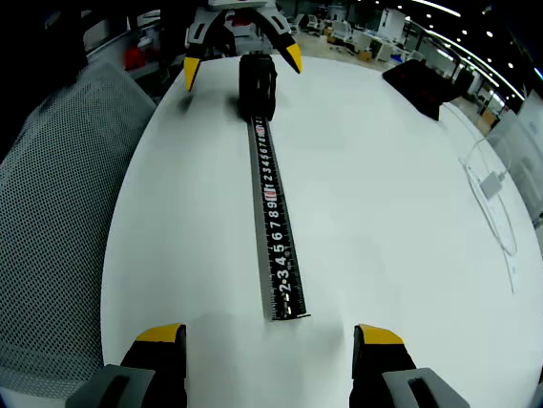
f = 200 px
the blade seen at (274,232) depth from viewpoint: 6 in
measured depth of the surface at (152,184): 7 in
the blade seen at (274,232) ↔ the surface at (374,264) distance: 4 in
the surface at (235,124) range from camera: 9 in
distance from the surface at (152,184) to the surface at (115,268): 4 in
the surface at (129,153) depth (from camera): 10 in
